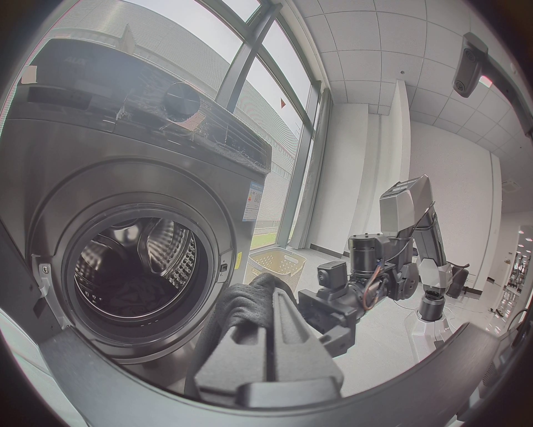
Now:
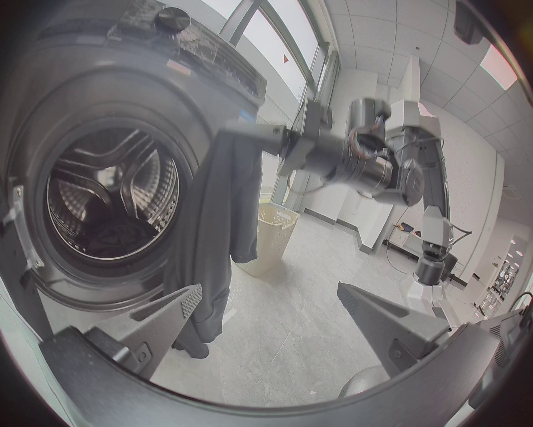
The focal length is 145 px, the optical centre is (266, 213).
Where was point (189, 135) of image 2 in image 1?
[206, 215]
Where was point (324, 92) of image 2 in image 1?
[320, 130]
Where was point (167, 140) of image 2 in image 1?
[187, 222]
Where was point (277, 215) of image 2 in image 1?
[284, 259]
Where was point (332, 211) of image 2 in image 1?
[338, 244]
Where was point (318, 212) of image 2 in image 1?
[325, 247]
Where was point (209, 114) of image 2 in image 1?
[223, 193]
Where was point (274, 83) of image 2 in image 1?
[275, 124]
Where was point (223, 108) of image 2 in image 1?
[235, 184]
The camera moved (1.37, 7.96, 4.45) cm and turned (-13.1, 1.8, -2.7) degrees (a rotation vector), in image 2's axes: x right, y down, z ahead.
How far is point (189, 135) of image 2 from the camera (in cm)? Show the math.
Same point in image 1: (206, 215)
Lens distortion: too large to triangulate
Estimated depth ≈ 23.5 cm
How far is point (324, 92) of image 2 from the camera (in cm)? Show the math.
Same point in image 1: (320, 130)
Lens distortion: too large to triangulate
Estimated depth ≈ 170.0 cm
